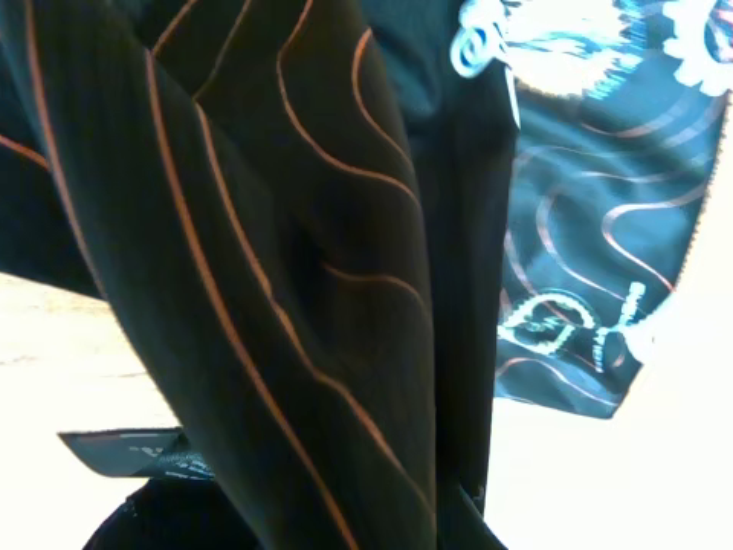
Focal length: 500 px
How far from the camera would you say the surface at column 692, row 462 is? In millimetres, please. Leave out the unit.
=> 291
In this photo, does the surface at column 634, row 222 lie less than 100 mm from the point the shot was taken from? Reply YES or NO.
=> NO
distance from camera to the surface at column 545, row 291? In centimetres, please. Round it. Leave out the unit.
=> 24
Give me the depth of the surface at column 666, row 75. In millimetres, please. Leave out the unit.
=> 182
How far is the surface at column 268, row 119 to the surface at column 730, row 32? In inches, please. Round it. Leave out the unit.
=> 7
